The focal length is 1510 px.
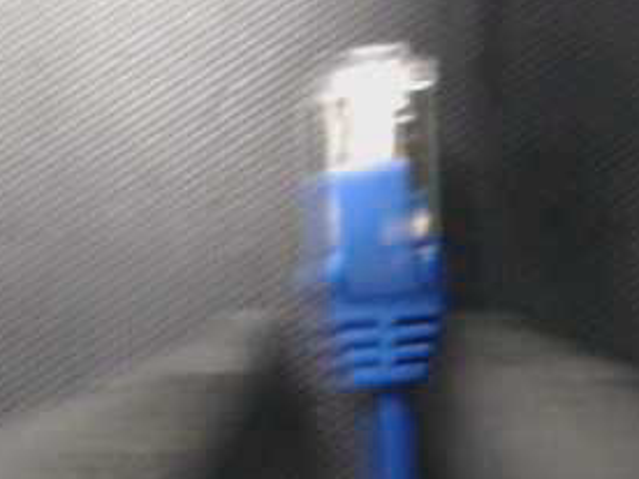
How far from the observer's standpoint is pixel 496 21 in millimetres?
176

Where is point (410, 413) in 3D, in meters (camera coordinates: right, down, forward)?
(0.011, 0.020, 0.173)

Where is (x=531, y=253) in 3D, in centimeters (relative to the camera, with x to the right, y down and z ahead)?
(2.4, 0.2, 16.9)

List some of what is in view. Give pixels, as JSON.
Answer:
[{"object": "clear plug", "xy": [376, 133]}]

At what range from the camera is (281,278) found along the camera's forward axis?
0.561ft

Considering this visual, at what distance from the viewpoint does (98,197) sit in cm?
17.4

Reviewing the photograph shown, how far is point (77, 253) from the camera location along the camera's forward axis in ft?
0.57

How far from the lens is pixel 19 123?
17.7cm

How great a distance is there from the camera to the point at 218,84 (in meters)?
0.18

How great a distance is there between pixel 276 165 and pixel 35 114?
0.03 meters

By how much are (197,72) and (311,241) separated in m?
0.02

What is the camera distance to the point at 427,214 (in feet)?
0.52

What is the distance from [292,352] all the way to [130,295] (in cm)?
2.0

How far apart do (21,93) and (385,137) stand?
4.7 centimetres

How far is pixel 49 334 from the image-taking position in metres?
0.17
